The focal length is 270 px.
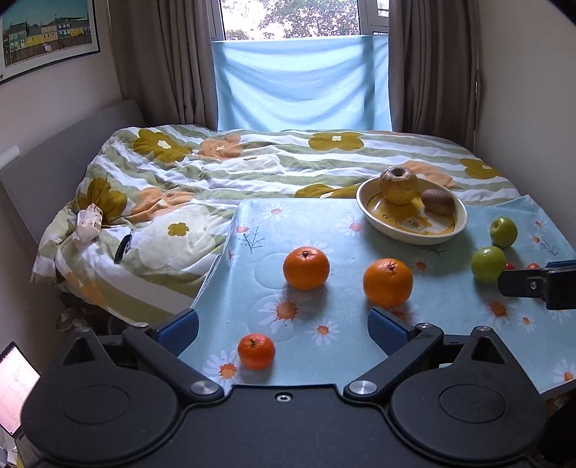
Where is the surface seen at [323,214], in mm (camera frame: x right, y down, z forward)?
(68, -61, 459)

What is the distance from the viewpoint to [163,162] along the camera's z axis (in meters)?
1.09

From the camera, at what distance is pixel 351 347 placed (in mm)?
268

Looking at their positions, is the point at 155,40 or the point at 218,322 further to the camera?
the point at 155,40

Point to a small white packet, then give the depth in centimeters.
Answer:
(88, 221), 77.7 centimeters

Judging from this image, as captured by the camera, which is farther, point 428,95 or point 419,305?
point 428,95

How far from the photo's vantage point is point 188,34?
3.627ft

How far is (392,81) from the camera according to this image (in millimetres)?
1239

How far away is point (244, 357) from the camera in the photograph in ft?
0.82

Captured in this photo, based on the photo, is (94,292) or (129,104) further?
(129,104)

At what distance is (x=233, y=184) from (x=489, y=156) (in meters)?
1.37

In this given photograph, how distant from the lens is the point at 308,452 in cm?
4.2

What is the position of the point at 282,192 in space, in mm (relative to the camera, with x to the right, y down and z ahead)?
(-4, -198, 907)

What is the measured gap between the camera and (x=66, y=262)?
0.74 m

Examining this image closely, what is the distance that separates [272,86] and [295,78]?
149 mm

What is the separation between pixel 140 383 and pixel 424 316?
0.31 metres

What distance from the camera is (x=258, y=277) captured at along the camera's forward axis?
1.181 feet

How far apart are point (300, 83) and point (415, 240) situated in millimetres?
1484
